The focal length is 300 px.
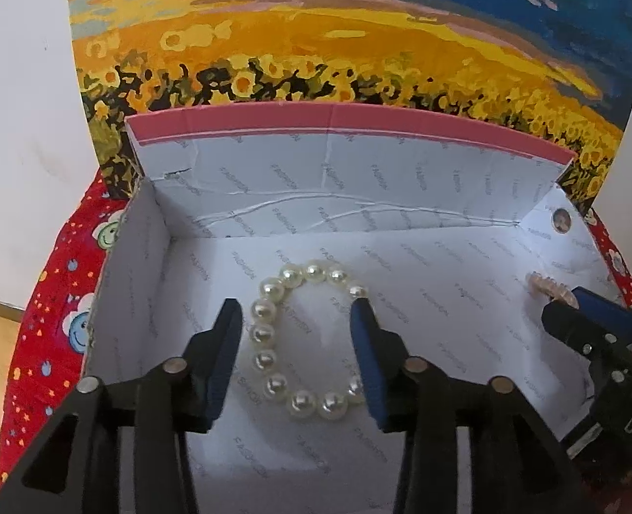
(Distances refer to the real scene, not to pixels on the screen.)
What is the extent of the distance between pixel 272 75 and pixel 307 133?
5.3 centimetres

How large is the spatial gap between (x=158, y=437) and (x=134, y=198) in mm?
116

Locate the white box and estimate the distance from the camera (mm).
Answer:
[445, 295], 169 mm

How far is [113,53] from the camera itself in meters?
0.12

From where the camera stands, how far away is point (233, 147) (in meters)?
0.13

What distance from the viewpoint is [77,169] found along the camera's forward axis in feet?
0.74

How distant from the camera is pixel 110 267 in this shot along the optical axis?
0.10 meters

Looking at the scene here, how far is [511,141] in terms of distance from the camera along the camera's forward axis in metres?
0.14

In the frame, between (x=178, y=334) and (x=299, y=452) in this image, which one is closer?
(x=299, y=452)

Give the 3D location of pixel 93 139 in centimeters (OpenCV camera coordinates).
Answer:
(-15.6, -8.1, 15.6)

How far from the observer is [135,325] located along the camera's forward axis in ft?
0.40

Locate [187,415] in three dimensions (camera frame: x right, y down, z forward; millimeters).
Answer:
(-33, 42, 66)

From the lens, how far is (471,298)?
169mm

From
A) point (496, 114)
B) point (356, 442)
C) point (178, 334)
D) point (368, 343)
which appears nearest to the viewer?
point (368, 343)

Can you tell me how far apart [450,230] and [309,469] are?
17.7cm

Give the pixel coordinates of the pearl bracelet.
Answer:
(298,339)

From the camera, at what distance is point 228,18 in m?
0.12

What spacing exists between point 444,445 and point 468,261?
15.8 cm
